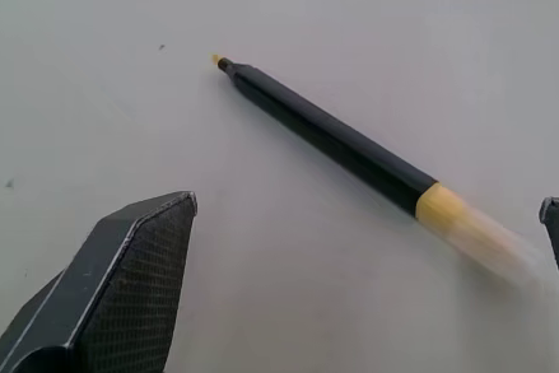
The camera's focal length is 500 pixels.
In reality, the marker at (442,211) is 1.1 cm wide.
